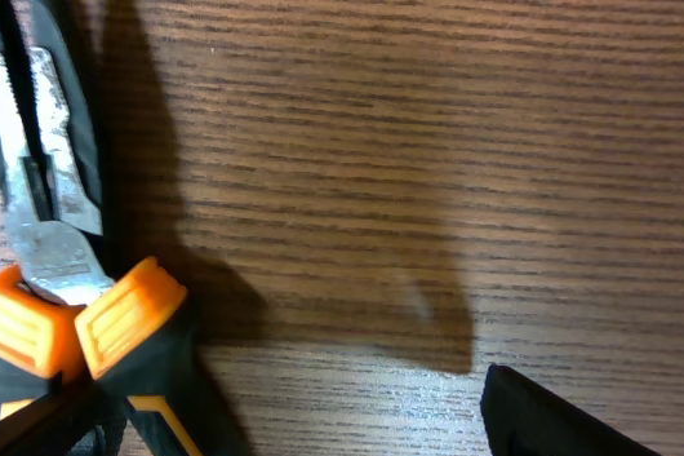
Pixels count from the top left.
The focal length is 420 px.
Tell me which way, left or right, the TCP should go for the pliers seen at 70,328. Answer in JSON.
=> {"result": "left"}
